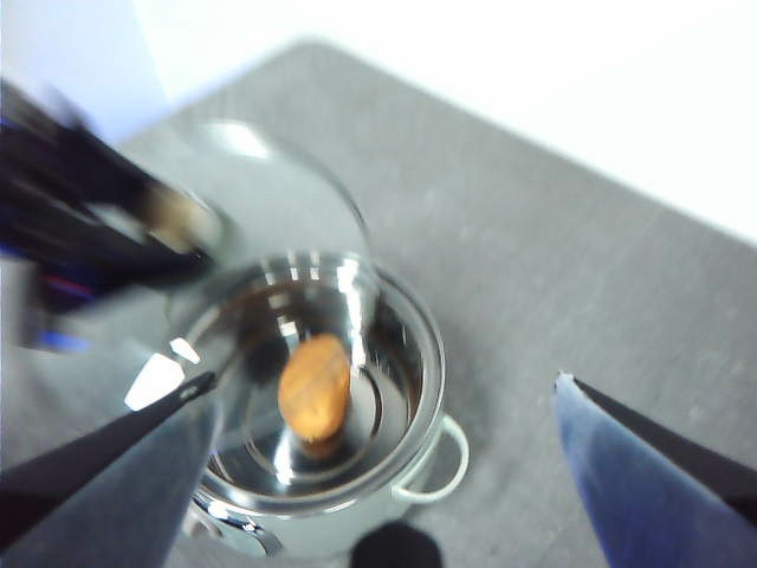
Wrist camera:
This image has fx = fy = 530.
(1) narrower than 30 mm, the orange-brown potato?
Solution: No.
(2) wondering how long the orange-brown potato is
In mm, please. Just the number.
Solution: 92
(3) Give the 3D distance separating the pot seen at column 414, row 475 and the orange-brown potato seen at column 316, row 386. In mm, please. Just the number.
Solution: 116
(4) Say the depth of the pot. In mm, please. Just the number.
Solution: 404
